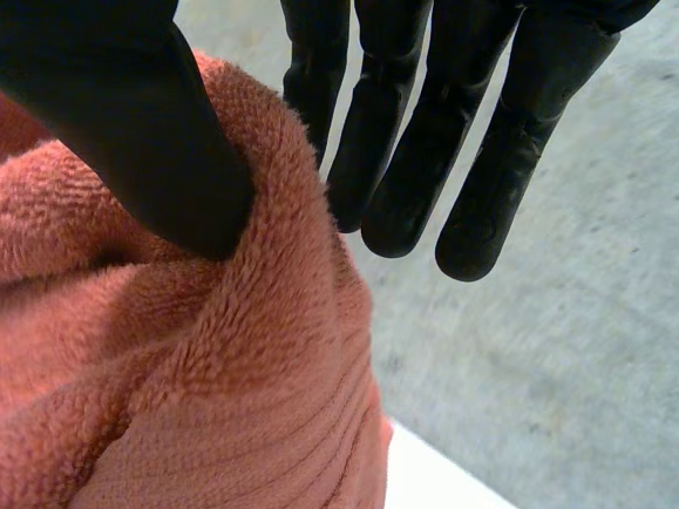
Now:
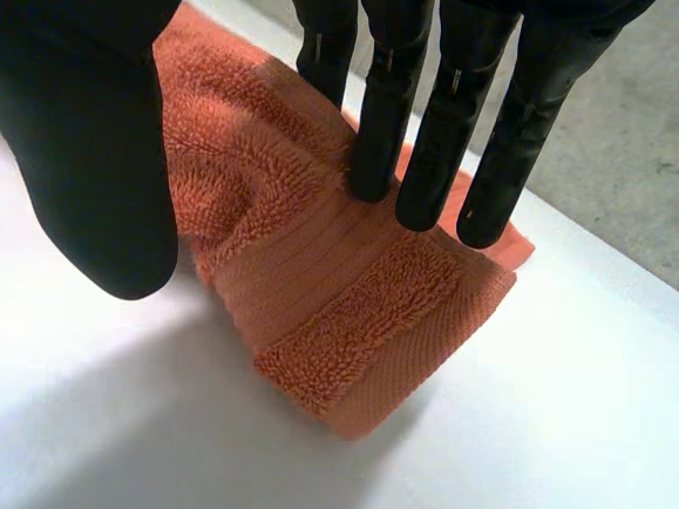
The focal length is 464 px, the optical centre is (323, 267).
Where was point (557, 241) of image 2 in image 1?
[454, 506]
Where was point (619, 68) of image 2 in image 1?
[485, 344]
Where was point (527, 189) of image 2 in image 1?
[424, 441]
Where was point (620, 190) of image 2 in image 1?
[504, 447]
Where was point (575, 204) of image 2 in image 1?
[468, 457]
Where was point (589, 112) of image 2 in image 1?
[467, 377]
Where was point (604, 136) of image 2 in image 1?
[482, 399]
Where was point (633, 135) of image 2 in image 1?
[505, 399]
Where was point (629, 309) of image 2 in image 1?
out of view
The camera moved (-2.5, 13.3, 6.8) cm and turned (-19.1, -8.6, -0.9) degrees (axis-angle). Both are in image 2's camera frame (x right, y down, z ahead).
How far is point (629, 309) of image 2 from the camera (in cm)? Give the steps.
Match in image 1: out of view, so can't triangulate
Depth: about 46.6 cm
